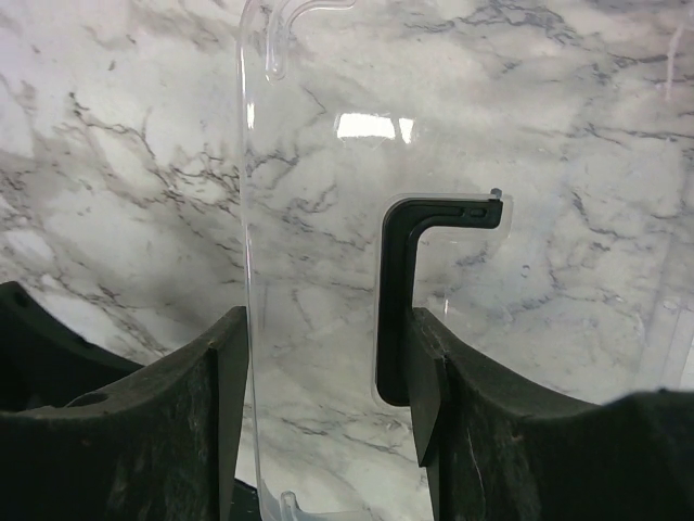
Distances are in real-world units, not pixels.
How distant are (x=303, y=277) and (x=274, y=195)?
1.80 inches

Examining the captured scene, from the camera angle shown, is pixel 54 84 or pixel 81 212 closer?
pixel 54 84

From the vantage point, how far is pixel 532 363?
0.673 ft

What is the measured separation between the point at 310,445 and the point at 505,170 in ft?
0.64

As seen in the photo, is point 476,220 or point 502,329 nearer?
point 476,220

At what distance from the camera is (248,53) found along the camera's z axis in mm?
206

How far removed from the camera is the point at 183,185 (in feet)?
0.78

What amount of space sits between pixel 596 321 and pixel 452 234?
7.5 cm

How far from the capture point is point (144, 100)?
232 millimetres

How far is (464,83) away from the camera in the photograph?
7.10 inches

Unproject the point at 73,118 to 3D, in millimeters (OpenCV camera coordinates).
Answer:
(-164, -85, 250)

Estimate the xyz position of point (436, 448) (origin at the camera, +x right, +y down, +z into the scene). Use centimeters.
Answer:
(2.1, 4.4, 10.1)

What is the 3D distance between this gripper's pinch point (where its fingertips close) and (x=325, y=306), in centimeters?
8.3

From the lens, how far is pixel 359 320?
0.749 feet

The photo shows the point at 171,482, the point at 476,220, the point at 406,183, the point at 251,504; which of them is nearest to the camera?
the point at 171,482

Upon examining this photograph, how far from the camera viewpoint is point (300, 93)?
0.669 ft

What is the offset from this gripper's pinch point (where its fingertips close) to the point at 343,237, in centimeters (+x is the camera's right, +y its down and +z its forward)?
(0.4, -3.1, 6.8)

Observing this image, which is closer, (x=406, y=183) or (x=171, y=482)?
(x=171, y=482)

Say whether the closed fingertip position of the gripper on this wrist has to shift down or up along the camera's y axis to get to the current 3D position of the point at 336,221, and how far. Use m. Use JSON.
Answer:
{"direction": "up", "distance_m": 0.039}

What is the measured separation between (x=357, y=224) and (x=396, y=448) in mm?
132

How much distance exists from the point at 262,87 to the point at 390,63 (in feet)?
0.21

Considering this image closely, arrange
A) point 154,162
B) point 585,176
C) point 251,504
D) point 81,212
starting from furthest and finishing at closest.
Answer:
1. point 251,504
2. point 81,212
3. point 154,162
4. point 585,176

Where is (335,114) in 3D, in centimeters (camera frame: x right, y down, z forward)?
(-0.6, -7.0, 20.1)

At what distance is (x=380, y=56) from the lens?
0.19 meters

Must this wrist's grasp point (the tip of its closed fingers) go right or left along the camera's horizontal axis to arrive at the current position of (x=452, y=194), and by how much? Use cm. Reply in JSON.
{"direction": "right", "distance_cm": 5.4}

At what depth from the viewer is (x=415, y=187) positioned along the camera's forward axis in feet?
0.65

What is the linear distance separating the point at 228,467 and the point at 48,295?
0.872 feet
